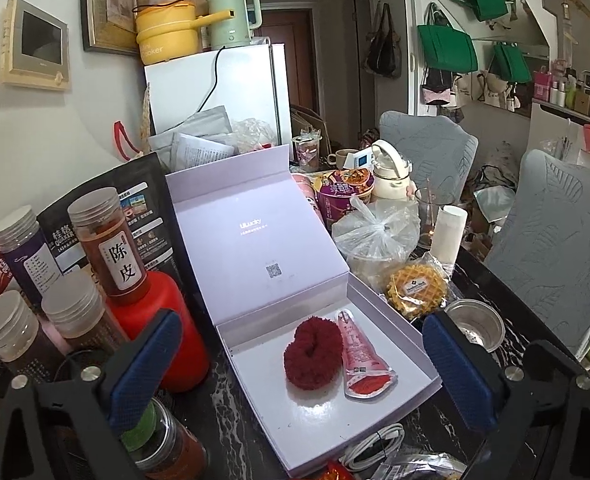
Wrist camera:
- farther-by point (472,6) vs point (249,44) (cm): 48.2
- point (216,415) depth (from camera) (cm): 32.1
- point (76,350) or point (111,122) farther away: point (111,122)
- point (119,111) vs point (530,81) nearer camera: point (119,111)
